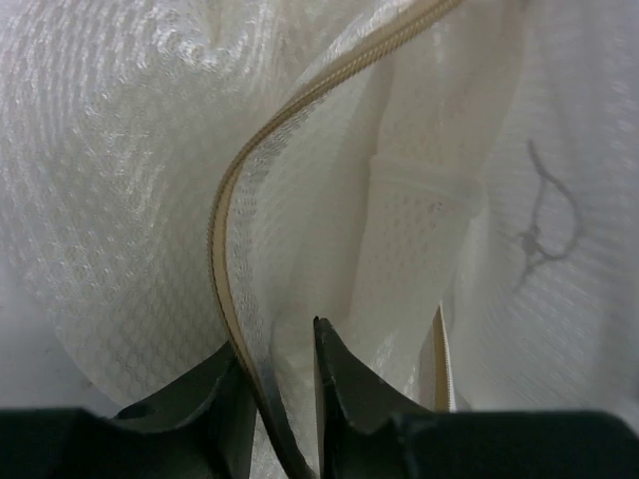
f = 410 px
[request] Gripper aimed at the bag near 444,152, within 40 millimetres? Write 1 for yes and 0 for no.
[reply] 0
[request] Would the gripper still be short of the bag near 444,152 after advancing 30 millimetres in the direction it points? Write 1 for yes and 0 for no.
[reply] 1
